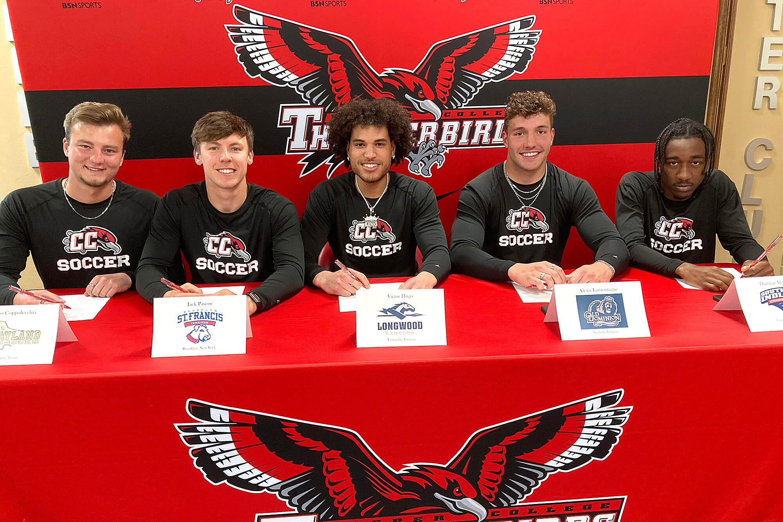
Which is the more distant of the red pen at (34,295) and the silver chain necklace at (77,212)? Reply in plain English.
Of the red pen at (34,295) and the silver chain necklace at (77,212), the camera is farther from the silver chain necklace.
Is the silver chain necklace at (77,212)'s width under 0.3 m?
Yes
